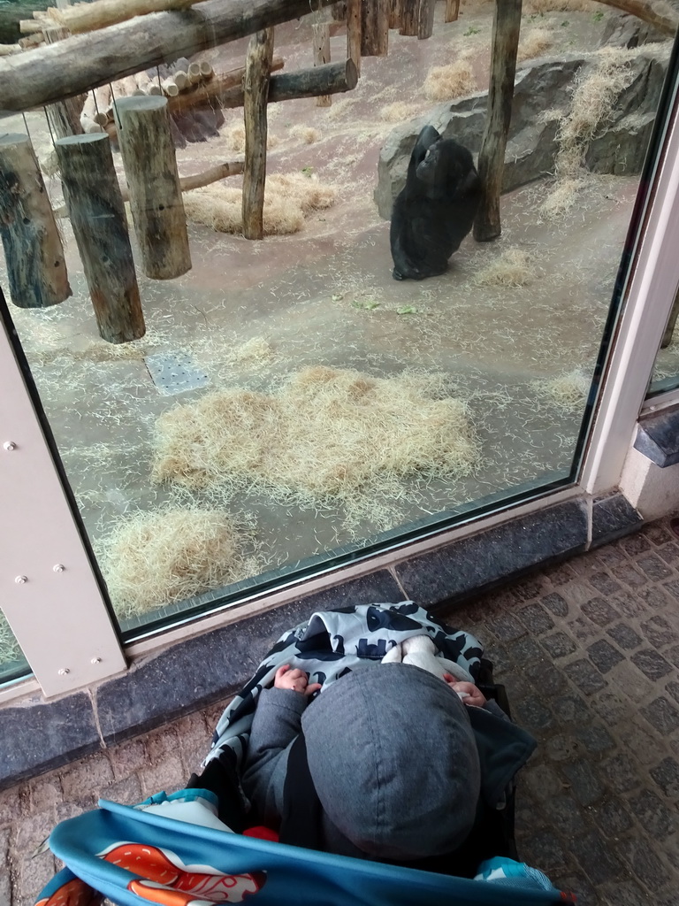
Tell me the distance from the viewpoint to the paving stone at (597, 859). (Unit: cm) 126.4
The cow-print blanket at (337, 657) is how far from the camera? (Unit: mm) 1250
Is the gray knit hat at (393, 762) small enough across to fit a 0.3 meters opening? Yes.
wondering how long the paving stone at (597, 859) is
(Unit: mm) 76
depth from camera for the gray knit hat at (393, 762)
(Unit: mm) 904
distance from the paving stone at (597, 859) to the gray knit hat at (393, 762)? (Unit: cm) 52.4
